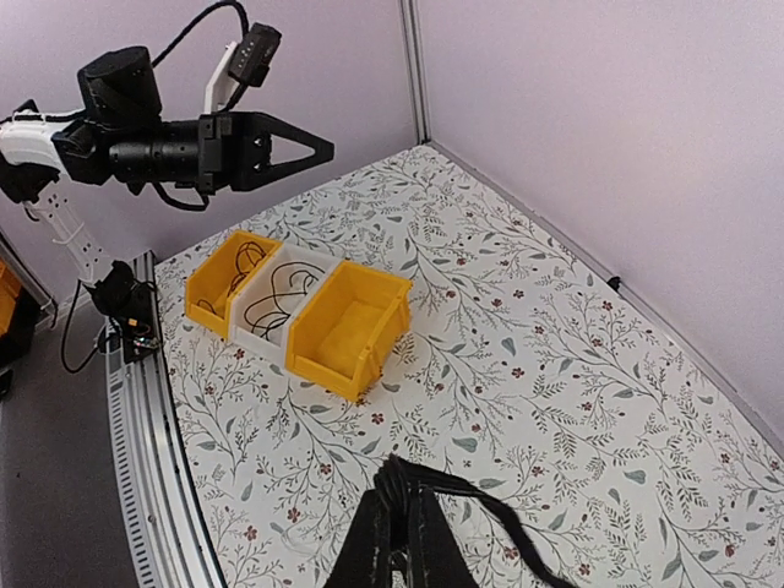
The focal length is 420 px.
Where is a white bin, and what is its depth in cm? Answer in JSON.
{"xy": [276, 294], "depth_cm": 67.5}
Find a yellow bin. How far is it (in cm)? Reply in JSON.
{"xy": [344, 336], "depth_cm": 62.9}
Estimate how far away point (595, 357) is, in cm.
54.7
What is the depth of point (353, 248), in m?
0.764
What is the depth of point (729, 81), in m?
0.320
